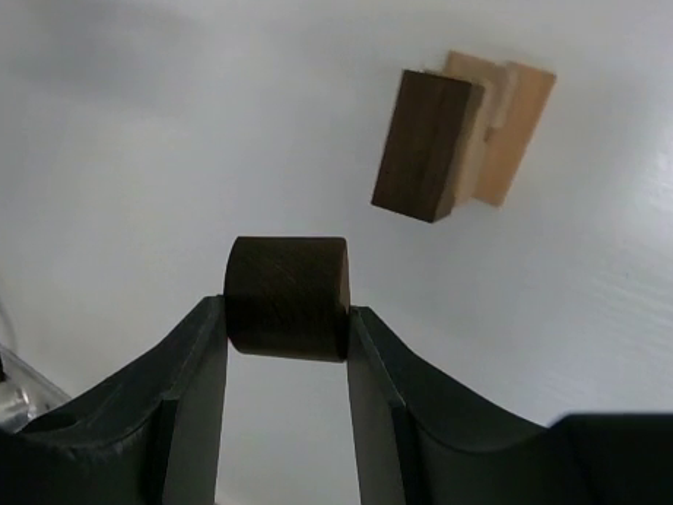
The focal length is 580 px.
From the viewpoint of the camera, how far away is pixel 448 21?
1.059 feet

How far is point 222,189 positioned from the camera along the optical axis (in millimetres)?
409

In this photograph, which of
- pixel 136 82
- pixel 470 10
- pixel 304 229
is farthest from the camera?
pixel 136 82

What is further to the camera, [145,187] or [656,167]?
[145,187]

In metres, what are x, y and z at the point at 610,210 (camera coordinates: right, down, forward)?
(0.143, -0.022, 0.308)

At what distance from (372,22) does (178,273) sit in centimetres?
23.5

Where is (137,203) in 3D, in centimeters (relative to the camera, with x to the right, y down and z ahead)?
(-15.8, -3.9, 44.7)

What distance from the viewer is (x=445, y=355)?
362mm

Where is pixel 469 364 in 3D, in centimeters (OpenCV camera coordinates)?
(8.0, 6.7, 35.7)

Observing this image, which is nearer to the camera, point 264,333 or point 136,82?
point 264,333

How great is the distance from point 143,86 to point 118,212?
104 mm

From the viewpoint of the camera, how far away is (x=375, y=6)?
33.8 cm

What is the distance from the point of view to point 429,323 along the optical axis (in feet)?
1.188

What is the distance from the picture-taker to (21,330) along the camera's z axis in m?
0.542

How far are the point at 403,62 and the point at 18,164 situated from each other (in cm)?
36.9

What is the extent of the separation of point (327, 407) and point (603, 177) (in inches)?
9.05

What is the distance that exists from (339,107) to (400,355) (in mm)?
281

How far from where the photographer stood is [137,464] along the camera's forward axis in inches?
2.37

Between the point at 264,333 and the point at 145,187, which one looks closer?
the point at 264,333

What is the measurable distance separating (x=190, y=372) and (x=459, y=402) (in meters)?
0.041

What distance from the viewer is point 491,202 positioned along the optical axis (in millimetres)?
325

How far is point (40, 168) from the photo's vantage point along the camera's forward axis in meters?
0.489

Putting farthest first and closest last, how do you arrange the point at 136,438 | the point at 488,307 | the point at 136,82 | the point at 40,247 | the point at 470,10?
1. the point at 40,247
2. the point at 136,82
3. the point at 488,307
4. the point at 470,10
5. the point at 136,438
